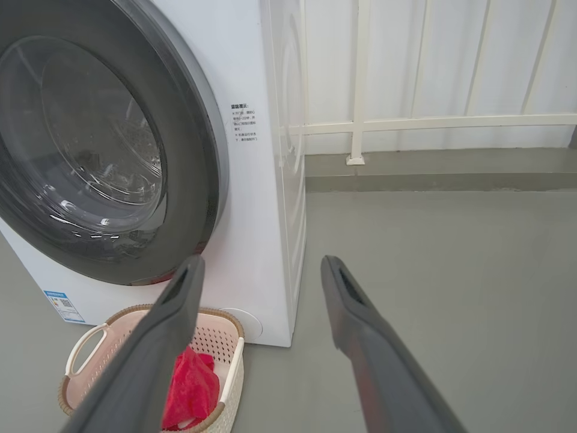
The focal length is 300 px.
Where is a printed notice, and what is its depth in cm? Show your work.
Position in the image: (244, 113)
Edge pixels: (243, 103), (246, 141)
Size in the image = sqrt((246 - 243)^2 + (141 - 103)^2) = 38 px
Physical size: about 4.5 cm
Depth = focal length * physical size / size in the image = 300 * 4.5 / 38 = 35.5 cm
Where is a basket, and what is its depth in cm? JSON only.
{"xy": [217, 338], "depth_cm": 54.6}
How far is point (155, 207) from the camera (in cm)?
46.1
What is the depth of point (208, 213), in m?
0.394
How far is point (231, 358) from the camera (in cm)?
54.8
